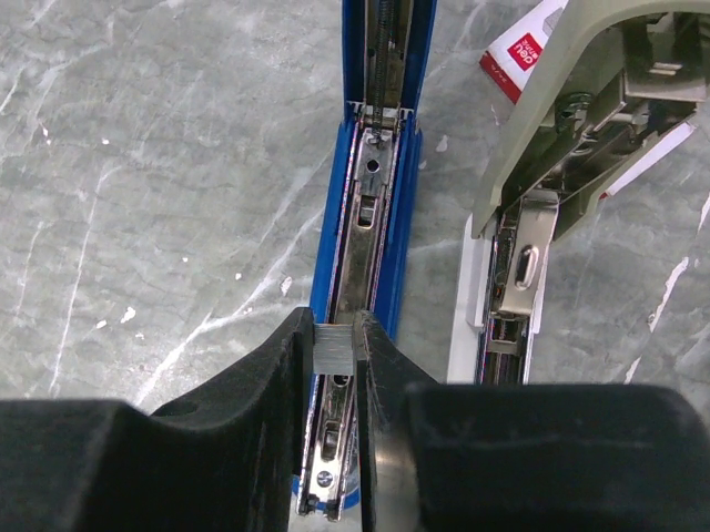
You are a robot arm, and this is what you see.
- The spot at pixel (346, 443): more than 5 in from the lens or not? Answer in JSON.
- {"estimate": true}
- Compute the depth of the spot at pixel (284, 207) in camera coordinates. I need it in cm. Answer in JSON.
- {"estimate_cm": 19.2}
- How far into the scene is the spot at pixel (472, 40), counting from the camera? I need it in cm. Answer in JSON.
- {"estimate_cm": 18.4}
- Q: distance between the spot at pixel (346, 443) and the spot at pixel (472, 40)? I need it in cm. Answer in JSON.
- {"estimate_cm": 15.7}
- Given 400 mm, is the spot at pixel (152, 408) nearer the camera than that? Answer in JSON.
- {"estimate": true}
